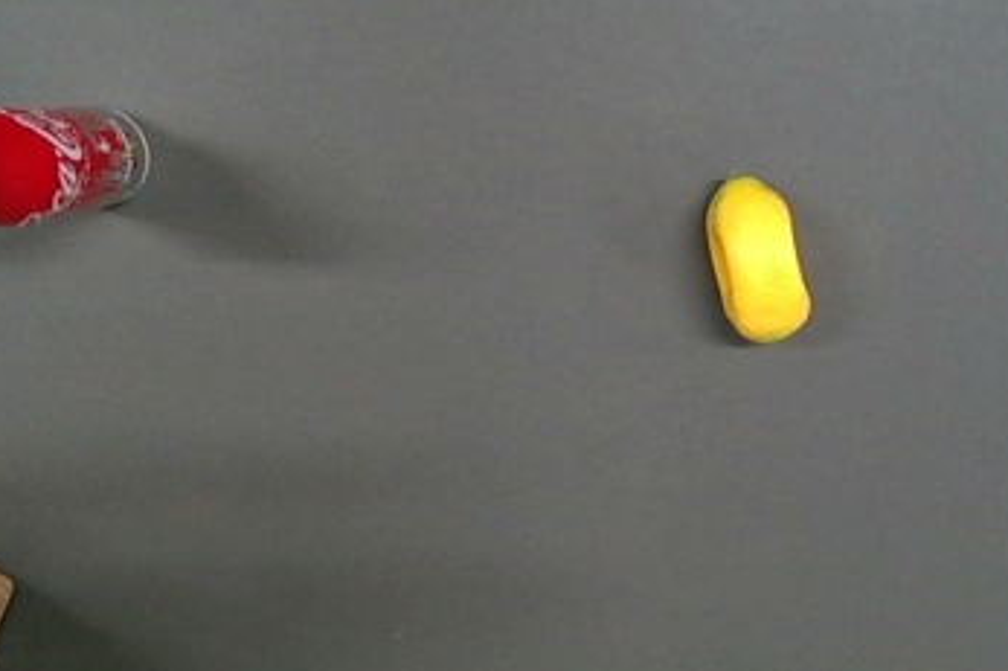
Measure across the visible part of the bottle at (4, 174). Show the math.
True size ≈ 5.1 cm
Opposite edges: (4, 108), (4, 225)
Size in the image = 225 − 108 = 117 px
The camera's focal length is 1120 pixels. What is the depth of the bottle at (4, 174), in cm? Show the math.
Depth = focal length × true size ÷ size in the image = 1120 × 5.1 ÷ 117 = 48.8 cm
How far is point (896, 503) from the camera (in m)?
0.623
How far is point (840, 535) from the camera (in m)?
0.626
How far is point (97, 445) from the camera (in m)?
0.611
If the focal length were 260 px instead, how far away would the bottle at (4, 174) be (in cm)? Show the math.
Depth = focal length × true size ÷ size in the image = 260 × 5.1 ÷ 117 = 11.3 cm
